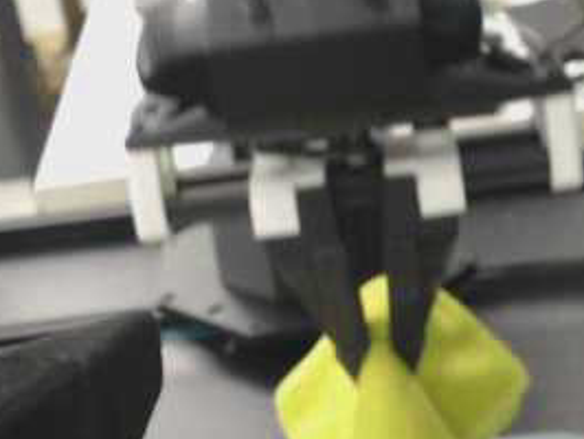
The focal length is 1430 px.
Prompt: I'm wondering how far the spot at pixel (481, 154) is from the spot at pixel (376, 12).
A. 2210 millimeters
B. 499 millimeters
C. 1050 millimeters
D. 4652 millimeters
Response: B.

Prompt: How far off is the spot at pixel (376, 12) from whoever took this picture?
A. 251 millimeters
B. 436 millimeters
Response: B.

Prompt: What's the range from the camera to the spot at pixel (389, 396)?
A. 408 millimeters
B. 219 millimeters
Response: A.

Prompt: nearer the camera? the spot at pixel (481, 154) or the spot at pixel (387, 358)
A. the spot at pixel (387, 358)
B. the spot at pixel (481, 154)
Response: A.

